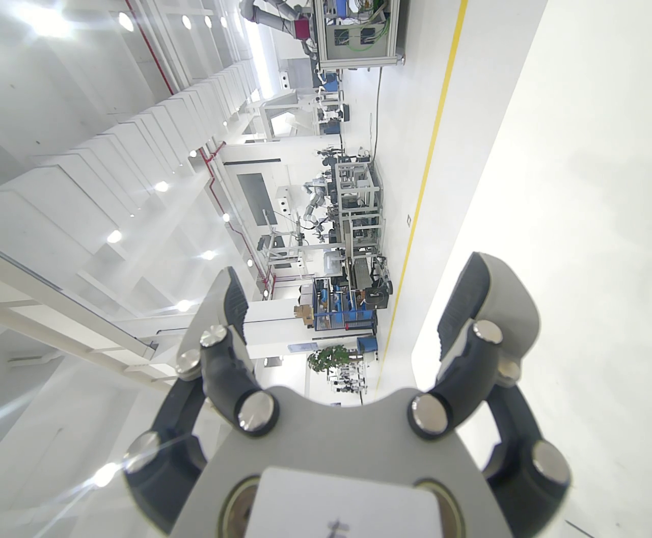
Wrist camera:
### Which lies at the greater depth: point (x=609, y=392) or point (x=159, y=266)?
point (x=159, y=266)

### Depth reading at point (x=80, y=455) (m)? Digits only.
4.08

### Report the depth value at point (x=358, y=323). I need it in m. Digits only.
5.76

### closer one? point (x=600, y=88) / point (x=435, y=314)
point (x=600, y=88)

### How far does point (x=407, y=148) lie from the point of view of this shot (m)? Digits only.
2.58

